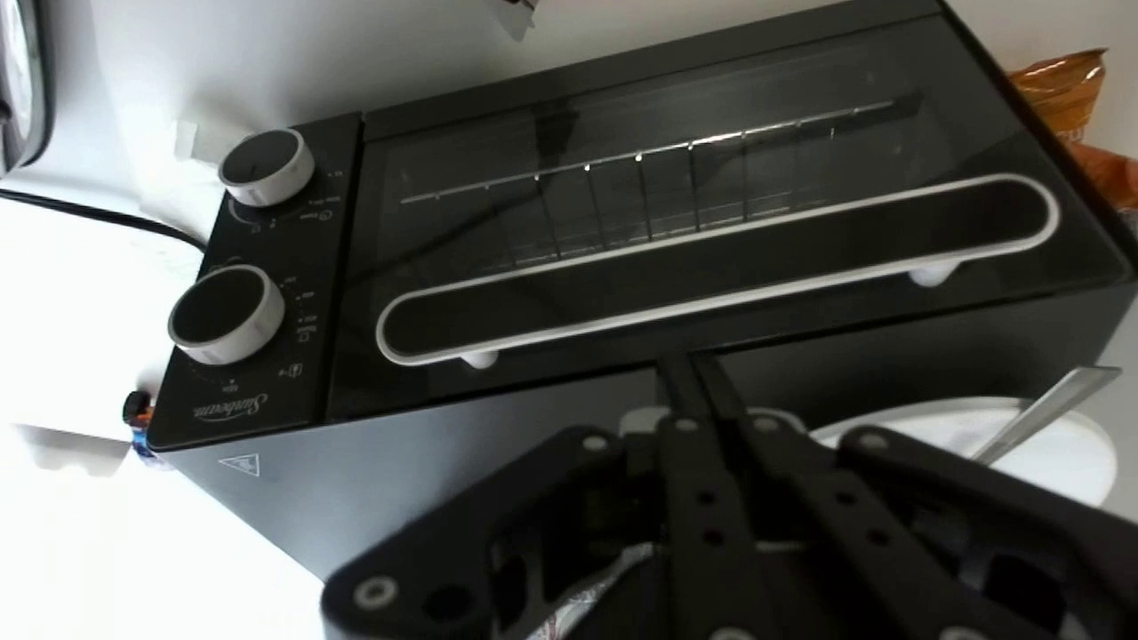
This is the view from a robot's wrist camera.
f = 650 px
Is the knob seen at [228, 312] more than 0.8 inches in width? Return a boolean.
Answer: True
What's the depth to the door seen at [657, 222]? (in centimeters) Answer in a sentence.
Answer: The door seen at [657, 222] is at a depth of 27.9 centimeters.
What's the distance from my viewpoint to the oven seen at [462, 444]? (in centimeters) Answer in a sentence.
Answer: The range from the camera to the oven seen at [462, 444] is 25.3 centimeters.
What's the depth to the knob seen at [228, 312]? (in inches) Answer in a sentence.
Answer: The depth of the knob seen at [228, 312] is 10.1 inches.
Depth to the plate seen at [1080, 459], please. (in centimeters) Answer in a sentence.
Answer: The plate seen at [1080, 459] lies at roughly 23.7 centimeters from the camera.
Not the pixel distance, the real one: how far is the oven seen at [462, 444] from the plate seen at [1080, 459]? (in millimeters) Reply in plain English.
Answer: Straight-line distance, the oven seen at [462, 444] to the plate seen at [1080, 459]: 227 millimeters.
